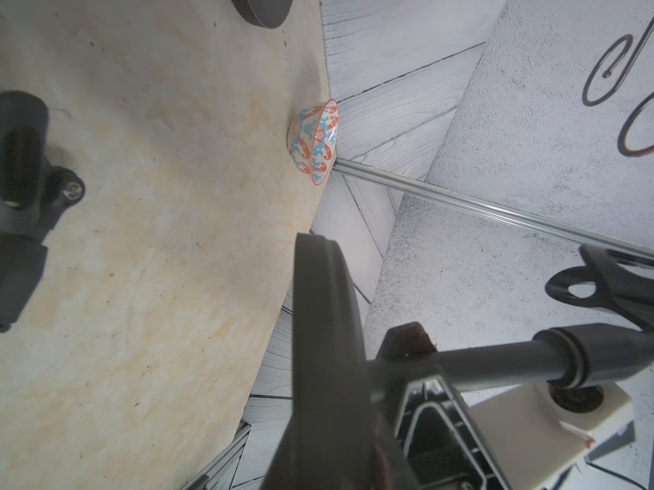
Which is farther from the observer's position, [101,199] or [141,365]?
[141,365]

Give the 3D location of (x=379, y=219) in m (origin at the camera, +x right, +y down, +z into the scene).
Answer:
(0.156, -0.065, 0.802)

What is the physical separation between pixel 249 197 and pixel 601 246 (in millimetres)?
905

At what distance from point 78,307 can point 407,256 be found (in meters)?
0.704

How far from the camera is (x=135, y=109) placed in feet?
0.646

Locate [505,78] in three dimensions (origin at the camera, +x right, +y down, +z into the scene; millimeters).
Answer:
(296, -257, 465)

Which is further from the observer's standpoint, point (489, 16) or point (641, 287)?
point (489, 16)

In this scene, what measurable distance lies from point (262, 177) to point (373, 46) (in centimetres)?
30.2

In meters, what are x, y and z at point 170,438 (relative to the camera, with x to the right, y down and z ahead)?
(-0.205, 0.237, 0.349)

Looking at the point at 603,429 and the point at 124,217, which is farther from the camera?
the point at 124,217

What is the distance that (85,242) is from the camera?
0.614ft

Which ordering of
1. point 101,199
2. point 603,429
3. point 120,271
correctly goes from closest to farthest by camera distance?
1. point 603,429
2. point 101,199
3. point 120,271

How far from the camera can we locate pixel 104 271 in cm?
20.5

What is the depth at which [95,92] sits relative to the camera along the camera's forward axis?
17.1 centimetres

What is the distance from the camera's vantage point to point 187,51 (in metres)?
0.225

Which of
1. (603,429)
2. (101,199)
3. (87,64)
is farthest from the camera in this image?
(101,199)

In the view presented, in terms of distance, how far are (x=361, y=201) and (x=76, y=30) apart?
70.5cm

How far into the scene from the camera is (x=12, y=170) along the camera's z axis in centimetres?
12.4

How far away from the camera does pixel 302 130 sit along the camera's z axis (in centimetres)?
40.5

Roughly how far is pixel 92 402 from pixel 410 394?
269 mm

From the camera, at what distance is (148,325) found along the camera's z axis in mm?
261

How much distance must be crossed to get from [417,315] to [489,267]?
0.235m

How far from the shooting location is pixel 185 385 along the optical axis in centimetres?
35.0
